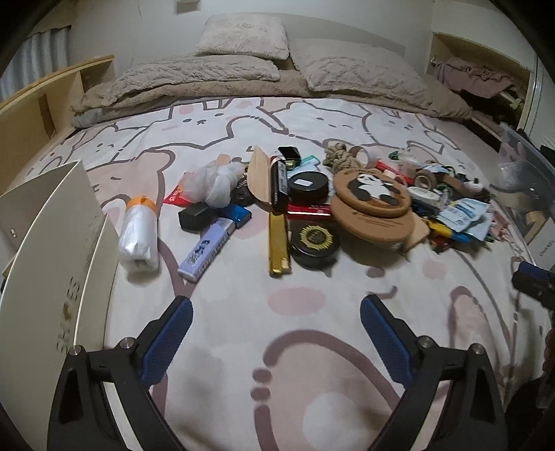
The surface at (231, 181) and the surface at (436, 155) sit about 0.534 m from each other.
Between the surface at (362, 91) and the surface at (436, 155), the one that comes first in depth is the surface at (436, 155).
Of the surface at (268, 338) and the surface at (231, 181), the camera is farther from the surface at (231, 181).
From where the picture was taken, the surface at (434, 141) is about 0.478 m away.
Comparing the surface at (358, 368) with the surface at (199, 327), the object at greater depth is the surface at (199, 327).
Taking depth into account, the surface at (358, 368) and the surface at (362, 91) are 0.898 m apart.
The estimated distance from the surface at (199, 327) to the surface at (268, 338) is 0.057 m.
